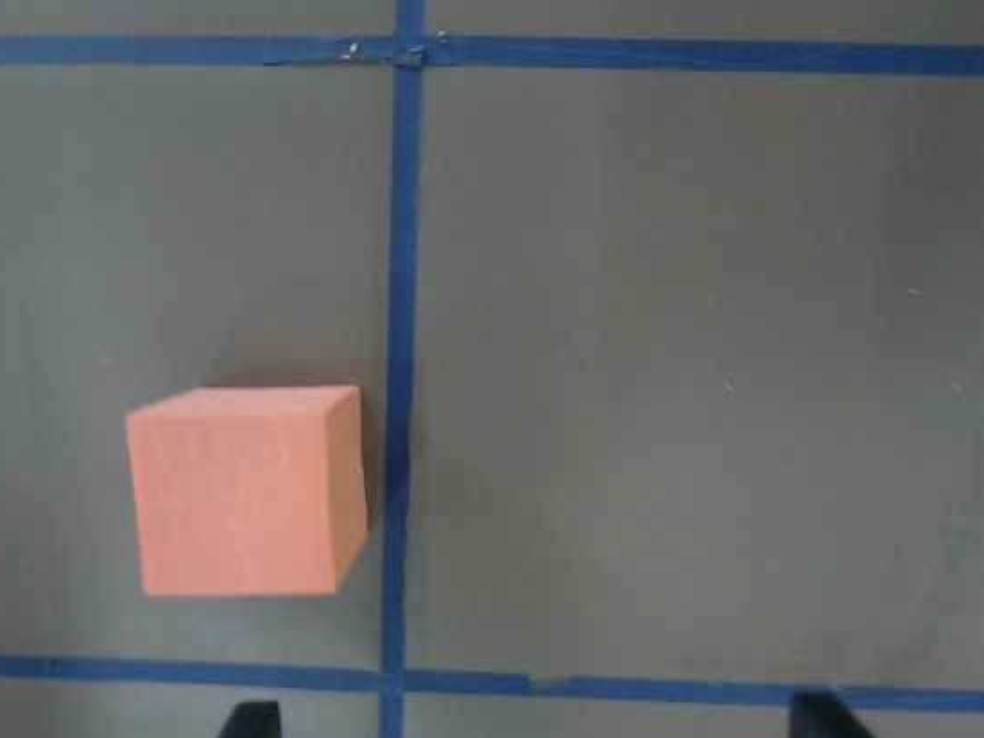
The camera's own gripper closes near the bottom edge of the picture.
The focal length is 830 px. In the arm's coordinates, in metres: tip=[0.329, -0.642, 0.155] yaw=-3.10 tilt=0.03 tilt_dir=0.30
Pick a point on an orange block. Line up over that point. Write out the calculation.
Orange block: pixel (246, 473)
Spot straight below the gripper: (516, 525)
Gap right in the picture ≈ -0.083 m
Gap up in the picture ≈ 0.032 m
Picture right, in the arm's axes = (cos(yaw), sin(yaw)) = (cos(-3.10), sin(-3.10)) = (-0.999, -0.042)
Picture up, in the arm's axes = (-sin(yaw), cos(yaw)) = (0.042, -0.999)
Move = gap right * picture right + gap up * picture up = -0.083 * (-0.999, -0.042) + 0.032 * (0.042, -0.999) = (0.084, -0.028) m
Goal = tip + move = (0.329, -0.642) + (0.084, -0.028) = (0.413, -0.670) m
Length of the move = sqrt(0.084^2 + (-0.028)^2) = 0.089 m
Lined up already (within 0.02 m)? 0.089 >= 0.02, so no
